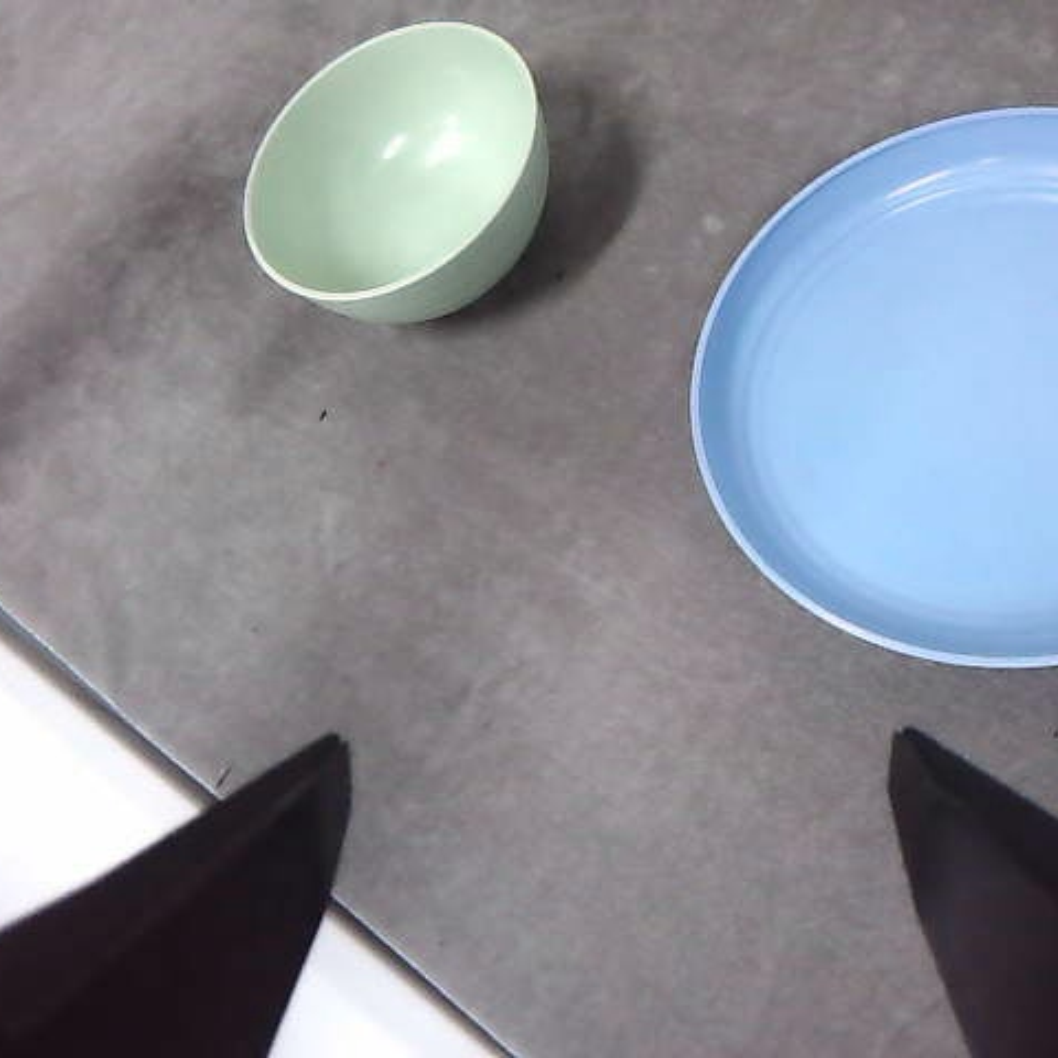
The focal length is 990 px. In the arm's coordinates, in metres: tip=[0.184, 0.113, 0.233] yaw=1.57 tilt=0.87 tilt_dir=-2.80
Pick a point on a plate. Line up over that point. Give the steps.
Plate: pixel (1008, 389)
Going straight down, the gripper lands at: (872, 904)
Offset right in the picture ≈ 0.063 m
Offset up in the picture ≈ 0.165 m
Picture right, in the arm's axes = (cos(yaw), sin(yaw)) = (cos(1.57), sin(1.57)) = (0.001, 1.000)
Picture up, in the arm's axes = (-sin(yaw), cos(yaw)) = (-1.000, 0.001)
Move = offset right × picture right + offset up × picture up = 0.063 × (0.001, 1.000) + 0.165 × (-1.000, 0.001) = (-0.165, 0.063) m
New position = tip + move = (0.184, 0.113) + (-0.165, 0.063) = (0.019, 0.176) m
Distance to move = √((-0.165)² + 0.063²) = 0.177 m
Lined up before the move (within 0.02 m)? 0.177 ≥ 0.02, so no
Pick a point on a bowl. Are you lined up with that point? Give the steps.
Bowl: pixel (397, 170)
Going straight down, the gripper lands at: (872, 904)
Offset right in the picture ≈ -0.181 m
Offset up in the picture ≈ 0.321 m
Picture right, in the arm's axes = (cos(yaw), sin(yaw)) = (cos(1.57), sin(1.57)) = (0.001, 1.000)
Picture up, in the arm's axes = (-sin(yaw), cos(yaw)) = (-1.000, 0.001)
Move = offset right × picture right + offset up × picture up = -0.181 × (0.001, 1.000) + 0.321 × (-1.000, 0.001) = (-0.321, -0.181) m
New position = tip + move = (0.184, 0.113) + (-0.321, -0.181) = (-0.137, -0.068) m
Distance to move = √((-0.321)² + (-0.181)²) = 0.369 m
Lined up (within 0.02 m)? 0.369 ≥ 0.02, so no
